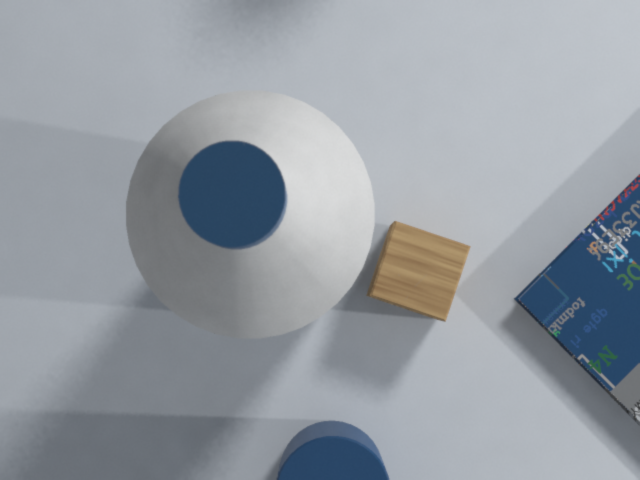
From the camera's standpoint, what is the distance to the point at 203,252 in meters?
0.324

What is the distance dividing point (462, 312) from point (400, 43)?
0.159 metres

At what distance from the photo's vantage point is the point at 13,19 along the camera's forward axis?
0.610 m

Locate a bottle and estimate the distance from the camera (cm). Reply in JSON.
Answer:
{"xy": [250, 214], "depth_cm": 29.3}

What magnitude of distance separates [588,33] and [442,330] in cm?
19.2

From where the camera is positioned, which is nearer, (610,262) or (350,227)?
(350,227)

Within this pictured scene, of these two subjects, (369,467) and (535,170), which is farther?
(535,170)

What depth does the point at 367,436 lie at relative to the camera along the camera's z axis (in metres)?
0.588

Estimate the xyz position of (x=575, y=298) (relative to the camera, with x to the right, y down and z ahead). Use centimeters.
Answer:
(14.3, 3.3, 58.8)

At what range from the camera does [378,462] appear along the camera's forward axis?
534 millimetres

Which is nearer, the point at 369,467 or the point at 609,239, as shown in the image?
the point at 369,467

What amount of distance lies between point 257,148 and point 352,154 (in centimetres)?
8.0

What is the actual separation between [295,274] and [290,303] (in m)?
0.017

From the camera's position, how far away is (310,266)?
0.342m

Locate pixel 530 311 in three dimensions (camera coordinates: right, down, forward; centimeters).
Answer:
(12.0, 4.1, 60.1)

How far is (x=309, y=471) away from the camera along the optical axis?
21.03 inches

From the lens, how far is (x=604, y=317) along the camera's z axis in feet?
1.927

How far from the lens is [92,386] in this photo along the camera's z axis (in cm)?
60.0
